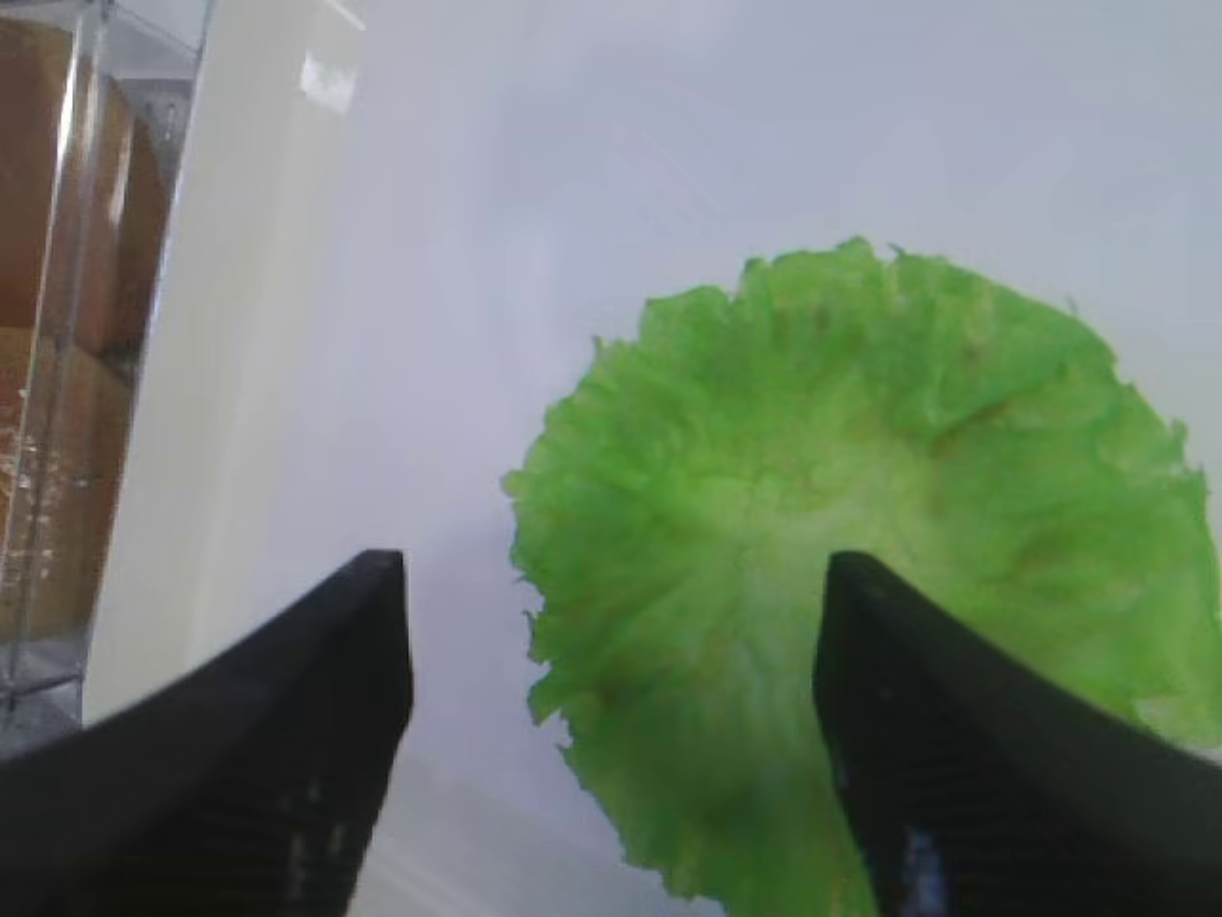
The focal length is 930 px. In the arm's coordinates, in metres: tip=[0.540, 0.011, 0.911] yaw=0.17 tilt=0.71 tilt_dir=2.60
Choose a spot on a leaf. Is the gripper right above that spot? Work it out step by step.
Leaf: at (821, 459)
Where the gripper would land: (766, 588)
Offset right in the image ≈ 0.010 m
Offset up in the image ≈ 0.023 m
Image right, in the arm's axes = (cos(yaw), sin(yaw)) = (cos(0.17), sin(0.17)) = (0.986, 0.169)
Image up, in the arm's axes = (-sin(yaw), cos(yaw)) = (-0.169, 0.986)
Move = offset right × image right + offset up × image up = 0.010 × (0.986, 0.169) + 0.023 × (-0.169, 0.986) = (0.006, 0.024) m
Goal = tip + move = (0.540, 0.011) + (0.006, 0.024) = (0.546, 0.035) m
Distance to move = √(0.006² + 0.024²) = 0.025 m
Lined up (within 0.02 m)? 0.025 ≥ 0.02, so no
